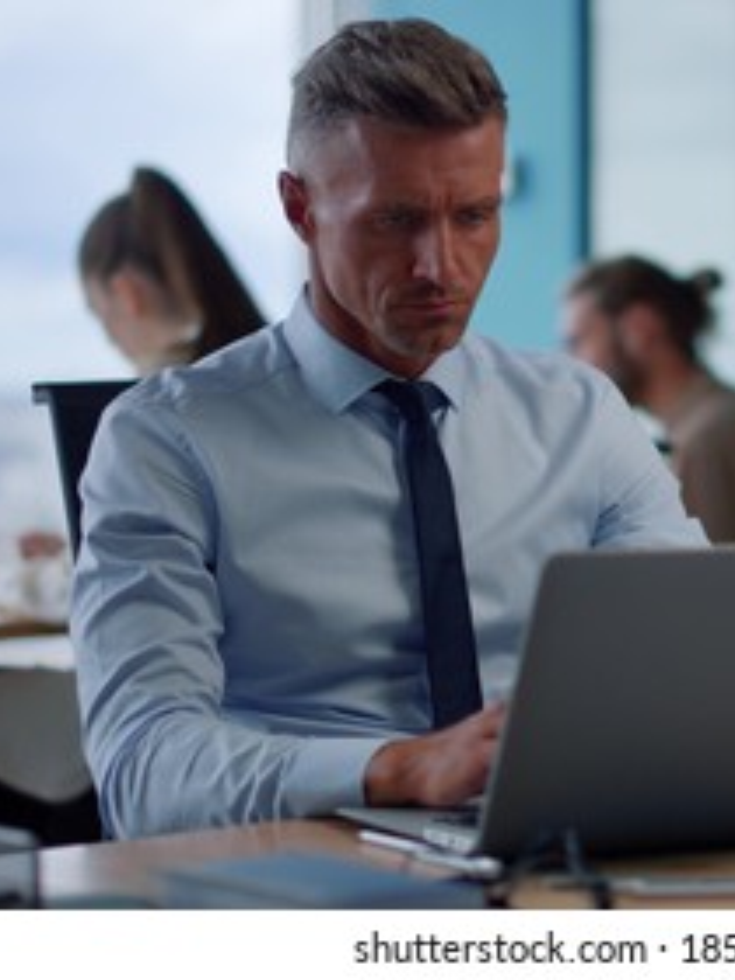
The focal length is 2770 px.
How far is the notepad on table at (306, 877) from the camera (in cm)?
164.3
